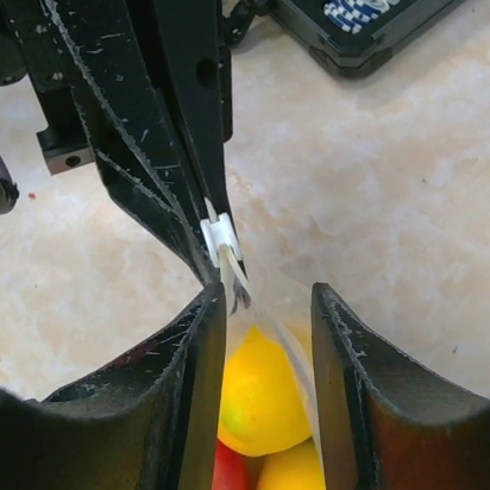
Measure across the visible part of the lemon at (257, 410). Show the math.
Real size ≈ 5.2 cm
Endpoints: (240, 347), (270, 453)
Size in the image = √((270 - 240)² + (453 - 347)²) = 110 px
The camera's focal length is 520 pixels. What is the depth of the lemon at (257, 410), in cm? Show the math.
Distance from the camera = focal length × real size / size in the image = 520 × 5.2 / 110 = 24.6 cm
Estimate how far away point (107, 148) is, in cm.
19.5
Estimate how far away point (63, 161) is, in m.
0.209
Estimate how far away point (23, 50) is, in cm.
16.0
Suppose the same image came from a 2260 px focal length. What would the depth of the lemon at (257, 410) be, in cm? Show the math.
Distance from the camera = focal length × real size / size in the image = 2260 × 5.2 / 110 = 106.8 cm
